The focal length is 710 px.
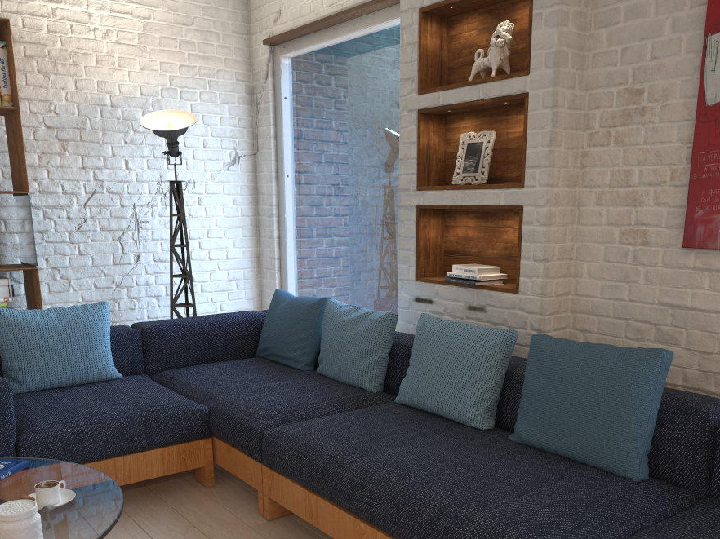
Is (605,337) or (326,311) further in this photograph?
(326,311)

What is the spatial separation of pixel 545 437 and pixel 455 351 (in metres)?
0.56

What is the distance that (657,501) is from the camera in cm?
204

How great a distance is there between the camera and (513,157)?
3301 mm

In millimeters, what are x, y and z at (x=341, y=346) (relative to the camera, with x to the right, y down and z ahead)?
(-89, 370, 3434)

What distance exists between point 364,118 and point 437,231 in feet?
3.37

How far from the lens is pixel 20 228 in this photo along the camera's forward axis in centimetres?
421

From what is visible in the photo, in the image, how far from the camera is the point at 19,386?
328 cm

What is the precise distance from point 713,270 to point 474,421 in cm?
101

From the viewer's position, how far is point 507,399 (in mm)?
2732

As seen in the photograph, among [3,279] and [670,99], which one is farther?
[3,279]

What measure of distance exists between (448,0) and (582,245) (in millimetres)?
1247

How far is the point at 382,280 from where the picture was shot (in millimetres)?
4278

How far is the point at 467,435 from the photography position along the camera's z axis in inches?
101

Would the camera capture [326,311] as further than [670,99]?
Yes

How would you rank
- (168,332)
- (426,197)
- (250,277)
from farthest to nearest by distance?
(250,277) > (168,332) > (426,197)

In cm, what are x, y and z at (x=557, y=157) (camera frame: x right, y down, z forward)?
(79, -44, 293)

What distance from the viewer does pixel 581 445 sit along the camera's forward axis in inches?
88.7

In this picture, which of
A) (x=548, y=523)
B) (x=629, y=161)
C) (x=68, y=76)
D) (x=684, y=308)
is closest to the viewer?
(x=548, y=523)

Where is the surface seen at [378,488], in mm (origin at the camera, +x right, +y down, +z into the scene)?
(58, 696, 2203)

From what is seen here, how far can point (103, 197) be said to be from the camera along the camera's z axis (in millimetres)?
4618

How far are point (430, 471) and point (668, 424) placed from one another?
0.78 meters

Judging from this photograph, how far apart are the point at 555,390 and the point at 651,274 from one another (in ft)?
2.32
